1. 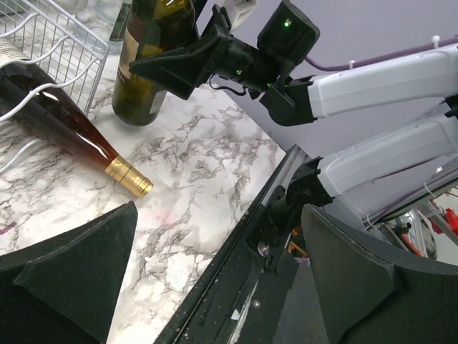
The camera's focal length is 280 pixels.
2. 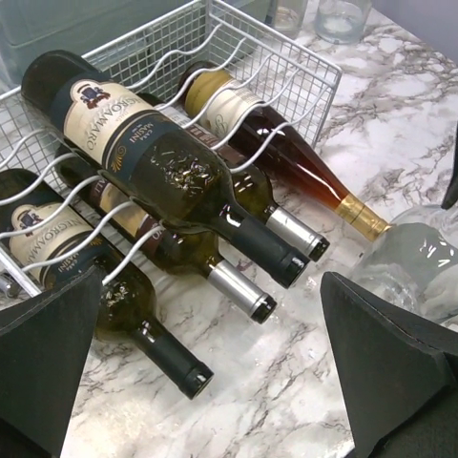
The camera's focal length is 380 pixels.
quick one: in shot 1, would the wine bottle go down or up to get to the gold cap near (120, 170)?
down

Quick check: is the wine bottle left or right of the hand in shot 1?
left

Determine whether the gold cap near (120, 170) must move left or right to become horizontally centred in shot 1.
right

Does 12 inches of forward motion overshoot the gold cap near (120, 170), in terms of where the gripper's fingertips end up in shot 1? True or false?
True.

